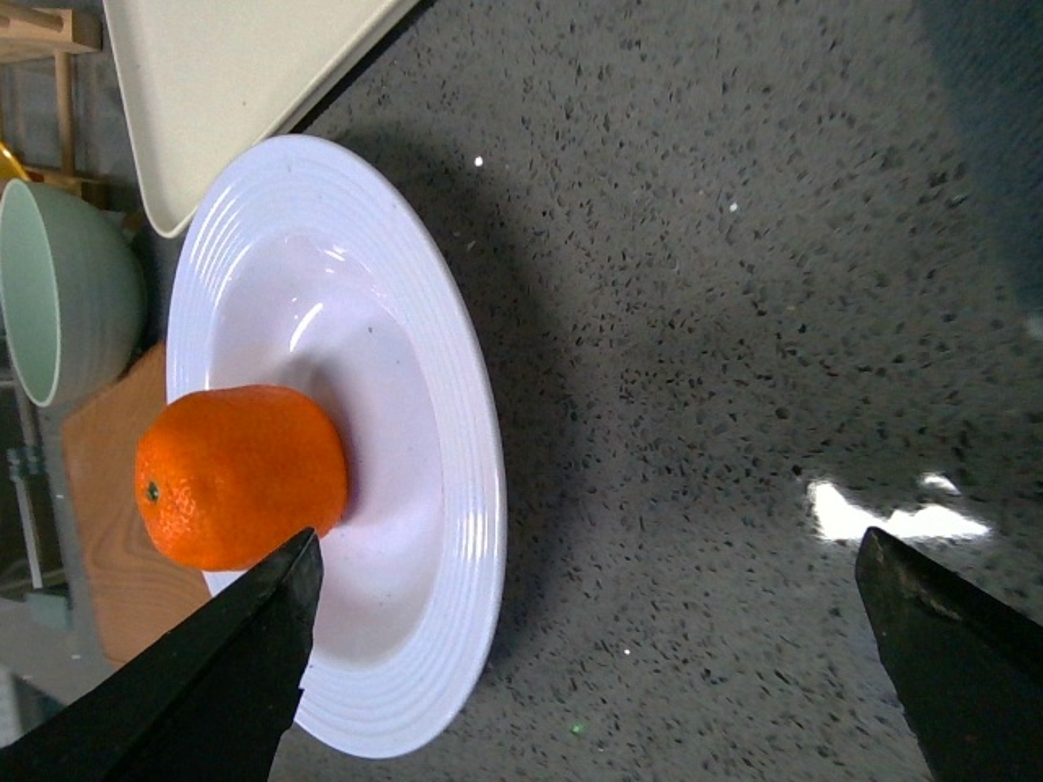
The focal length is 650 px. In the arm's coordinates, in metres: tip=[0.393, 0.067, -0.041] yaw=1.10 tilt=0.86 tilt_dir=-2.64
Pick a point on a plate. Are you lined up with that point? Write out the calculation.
Plate: pixel (316, 289)
Going straight down, the gripper lands at: (766, 478)
Gap right in the image ≈ -0.173 m
Gap up in the image ≈ 0.050 m
Image right, in the arm's axes = (cos(yaw), sin(yaw)) = (cos(1.10), sin(1.10)) = (0.454, 0.891)
Image up, in the arm's axes = (-sin(yaw), cos(yaw)) = (-0.891, 0.454)
Move = gap right × image right + gap up × image up = -0.173 × (0.454, 0.891) + 0.050 × (-0.891, 0.454) = (-0.123, -0.131) m
Target = tip + move = (0.393, 0.067) + (-0.123, -0.131) = (0.270, -0.064) m
Length of the move = √((-0.123)² + (-0.131)²) = 0.180 m
Lined up (within 0.02 m)? 0.180 ≥ 0.02, so no
